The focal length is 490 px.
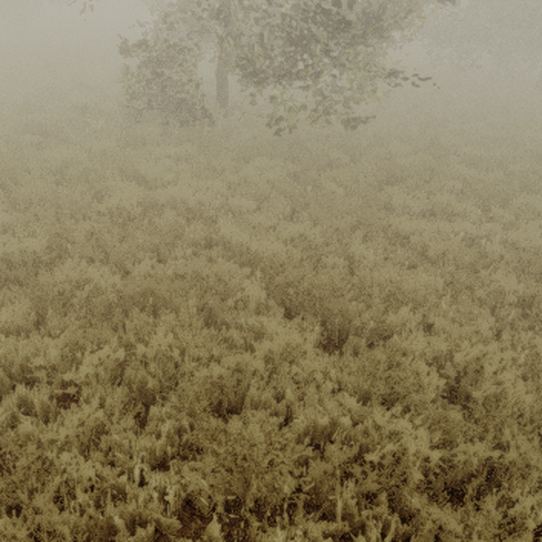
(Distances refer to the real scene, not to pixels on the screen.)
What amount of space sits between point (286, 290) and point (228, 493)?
3.07 m

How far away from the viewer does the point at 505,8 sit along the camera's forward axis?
27.6 meters

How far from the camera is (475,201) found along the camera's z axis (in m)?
10.3

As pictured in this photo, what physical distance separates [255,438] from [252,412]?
0.81m

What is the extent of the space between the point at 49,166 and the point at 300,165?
5.59m

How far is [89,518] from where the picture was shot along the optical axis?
356 centimetres

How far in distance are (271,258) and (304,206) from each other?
10.5 feet

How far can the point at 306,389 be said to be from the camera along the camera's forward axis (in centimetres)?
458

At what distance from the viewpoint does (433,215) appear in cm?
990

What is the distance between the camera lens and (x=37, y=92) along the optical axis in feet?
50.3

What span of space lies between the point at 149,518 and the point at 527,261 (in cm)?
689

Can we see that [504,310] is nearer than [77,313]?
No

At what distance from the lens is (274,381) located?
4.79 m

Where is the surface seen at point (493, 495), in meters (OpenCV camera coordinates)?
(1.75, 1.79, 4.02)

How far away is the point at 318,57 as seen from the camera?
414 inches

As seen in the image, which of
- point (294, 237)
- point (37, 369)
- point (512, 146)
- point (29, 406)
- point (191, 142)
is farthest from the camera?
point (512, 146)

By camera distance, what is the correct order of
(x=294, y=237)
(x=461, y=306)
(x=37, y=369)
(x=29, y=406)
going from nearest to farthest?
1. (x=29, y=406)
2. (x=37, y=369)
3. (x=461, y=306)
4. (x=294, y=237)

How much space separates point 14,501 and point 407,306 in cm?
474

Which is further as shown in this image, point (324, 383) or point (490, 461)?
point (324, 383)

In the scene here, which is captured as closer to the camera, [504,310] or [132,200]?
[504,310]

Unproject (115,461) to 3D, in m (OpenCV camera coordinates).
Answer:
(-1.26, 1.54, 3.86)

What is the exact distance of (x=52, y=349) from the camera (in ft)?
14.4
